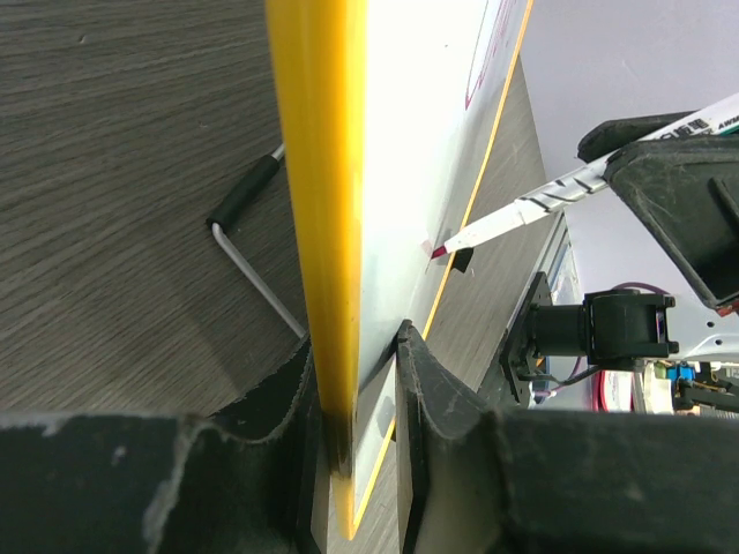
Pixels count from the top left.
(1) What is the remaining forward travel for the fingers to reach the marker at (719, 118)?
(a) 95 mm (b) 53 mm
Solution: (b)
(2) To center the gripper on the marker at (719, 118), go left or right?
(a) right (b) left
Solution: (a)
